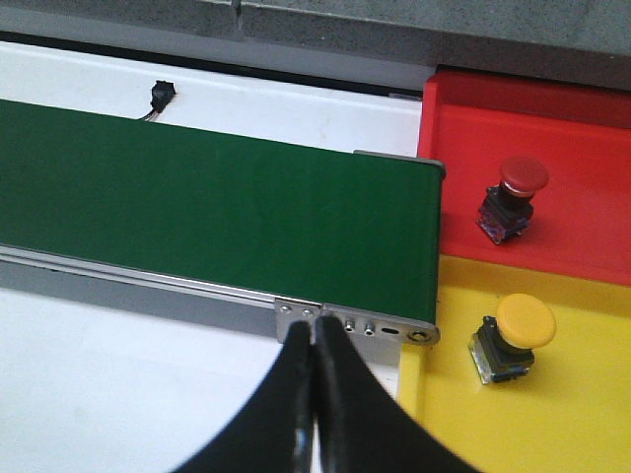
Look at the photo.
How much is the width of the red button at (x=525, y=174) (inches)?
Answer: Something like 1.5 in.
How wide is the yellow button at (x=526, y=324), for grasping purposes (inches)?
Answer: Approximately 1.5 in.
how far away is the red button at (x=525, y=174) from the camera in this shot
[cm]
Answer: Estimated at 39.2 cm.
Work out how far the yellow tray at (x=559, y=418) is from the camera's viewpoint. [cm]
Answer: 35.2 cm from the camera.
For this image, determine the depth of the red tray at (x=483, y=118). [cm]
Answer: Estimated at 54.8 cm.
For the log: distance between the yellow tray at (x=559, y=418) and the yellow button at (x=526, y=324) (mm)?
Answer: It comes to 91 mm.
